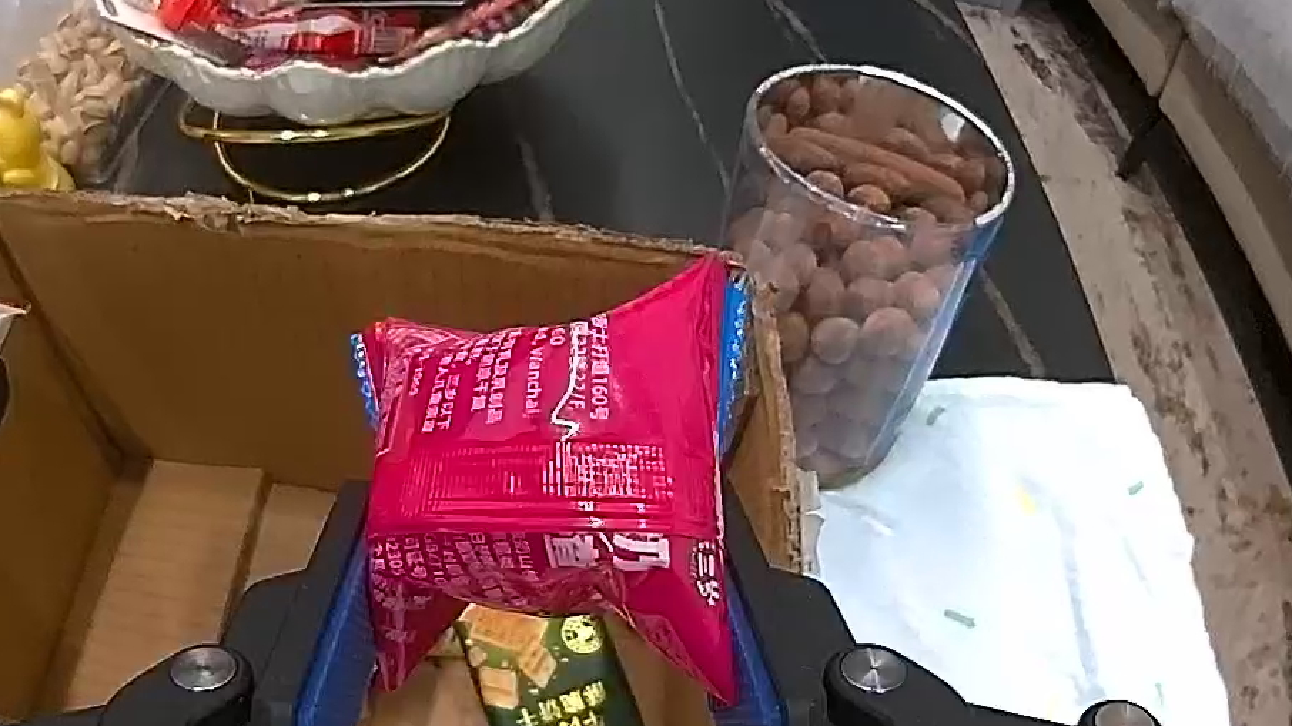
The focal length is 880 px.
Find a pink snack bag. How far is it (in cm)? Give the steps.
Location: (552, 441)
Endpoints: (371, 470), (720, 478)
Size in pixels = √((720 − 371)² + (478 − 470)²) = 349 px
True size ≈ 4.1 cm
Depth = focal length × true size ÷ size in pixels = 880 × 4.1 ÷ 349 = 10.3 cm
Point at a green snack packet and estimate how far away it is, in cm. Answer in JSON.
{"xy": [556, 688], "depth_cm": 25.6}
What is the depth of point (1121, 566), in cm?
30.2
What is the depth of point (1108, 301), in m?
0.956
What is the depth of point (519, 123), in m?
0.512
